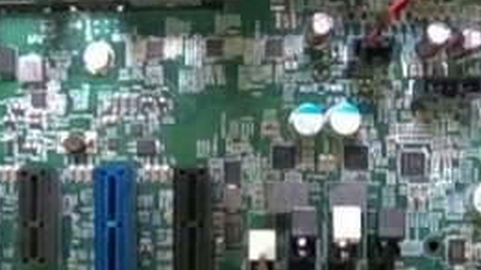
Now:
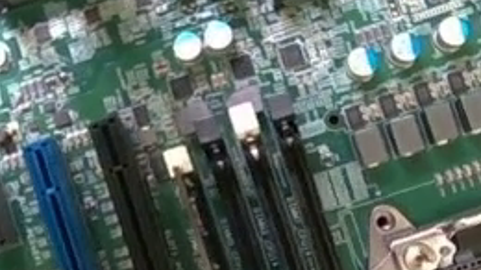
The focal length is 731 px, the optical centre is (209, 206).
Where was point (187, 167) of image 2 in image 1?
[271, 254]
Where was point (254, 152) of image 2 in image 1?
[342, 256]
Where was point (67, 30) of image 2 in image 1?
[182, 54]
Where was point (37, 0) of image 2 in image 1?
[161, 10]
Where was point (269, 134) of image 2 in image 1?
[362, 241]
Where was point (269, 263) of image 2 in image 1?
out of view
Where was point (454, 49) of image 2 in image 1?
out of view
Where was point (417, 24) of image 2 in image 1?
out of view
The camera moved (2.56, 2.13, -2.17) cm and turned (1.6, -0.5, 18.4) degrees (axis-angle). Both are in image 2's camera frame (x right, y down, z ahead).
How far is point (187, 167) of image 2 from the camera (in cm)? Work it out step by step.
Match in image 1: (271, 254)
Lens distortion: small
With the camera's turn undone = (271, 254) rotated by (-1.6, 0.5, -18.4) degrees = (293, 251)
Disparity in x = 293 − 187 = 106 px
Pixels from centre = 293 − 209 = 84 px
Depth = (focal length × move right − pixels from centre × move ahead) ÷ disparity = (731 × 2.56 − 84 × (-2.17)) ÷ 106 = (1871.36 − (-182.28)) ÷ 106 = 2053.64 ÷ 106 = 19.4 cm
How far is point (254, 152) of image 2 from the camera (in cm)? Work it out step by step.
Match in image 1: (342, 256)
Lens distortion: small
With the camera's turn undone = (342, 256) rotated by (-1.6, 0.5, -18.4) degrees = (361, 231)
Disparity in x = 361 − 254 = 107 px
Pixels from centre = 361 − 209 = 152 px
Depth = (focal length × move right − pixels from centre × move ahead) ÷ disparity = (731 × 2.56 − 152 × (-2.17)) ÷ 107 = (1871.36 − (-329.84)) ÷ 107 = 2201.2 ÷ 107 = 20.6 cm
